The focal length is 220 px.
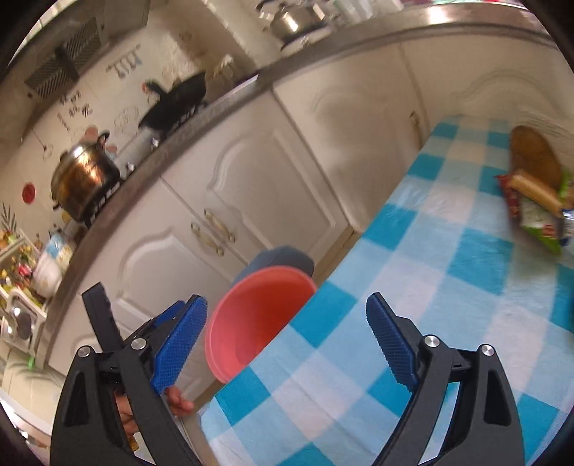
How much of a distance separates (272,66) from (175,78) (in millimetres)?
683

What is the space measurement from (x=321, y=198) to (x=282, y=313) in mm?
477

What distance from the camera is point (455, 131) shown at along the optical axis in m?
0.25

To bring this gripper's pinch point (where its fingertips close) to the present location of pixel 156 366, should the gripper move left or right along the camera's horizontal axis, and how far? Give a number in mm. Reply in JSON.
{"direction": "left", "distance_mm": 48}

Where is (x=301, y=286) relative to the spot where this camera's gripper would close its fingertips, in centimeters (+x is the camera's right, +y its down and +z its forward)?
(2.0, 4.7, 23.6)

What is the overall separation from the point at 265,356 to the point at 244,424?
0.07m

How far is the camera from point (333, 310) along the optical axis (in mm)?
184

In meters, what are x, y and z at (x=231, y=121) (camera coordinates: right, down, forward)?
(-0.158, -0.318, 0.534)

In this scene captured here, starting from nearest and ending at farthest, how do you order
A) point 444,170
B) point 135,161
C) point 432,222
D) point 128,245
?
point 432,222 → point 444,170 → point 128,245 → point 135,161

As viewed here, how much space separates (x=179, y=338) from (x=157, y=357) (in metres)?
0.02

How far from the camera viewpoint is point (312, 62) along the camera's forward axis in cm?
39.3

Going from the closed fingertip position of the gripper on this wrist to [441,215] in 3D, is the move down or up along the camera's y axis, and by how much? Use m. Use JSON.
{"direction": "up", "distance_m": 0.058}

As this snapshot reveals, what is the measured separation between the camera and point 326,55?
0.34m

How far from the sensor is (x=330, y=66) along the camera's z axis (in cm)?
37.9

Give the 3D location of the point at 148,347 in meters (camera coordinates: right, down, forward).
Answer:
(-0.052, 0.041, 0.063)

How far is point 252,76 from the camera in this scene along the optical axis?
794mm

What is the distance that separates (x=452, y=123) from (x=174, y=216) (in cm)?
65.0

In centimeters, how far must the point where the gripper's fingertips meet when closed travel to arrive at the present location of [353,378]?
8.2

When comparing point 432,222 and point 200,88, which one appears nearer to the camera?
point 432,222

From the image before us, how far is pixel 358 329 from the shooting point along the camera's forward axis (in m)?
0.16

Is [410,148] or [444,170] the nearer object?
[444,170]

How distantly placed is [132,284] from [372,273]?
59.2 centimetres

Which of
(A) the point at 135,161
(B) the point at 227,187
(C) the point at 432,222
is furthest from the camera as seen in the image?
(A) the point at 135,161

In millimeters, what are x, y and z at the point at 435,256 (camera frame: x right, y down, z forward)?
(129, 16, 162)

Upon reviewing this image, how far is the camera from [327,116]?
0.53 metres

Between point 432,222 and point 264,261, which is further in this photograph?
point 264,261

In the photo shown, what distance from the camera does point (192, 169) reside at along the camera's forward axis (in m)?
0.52
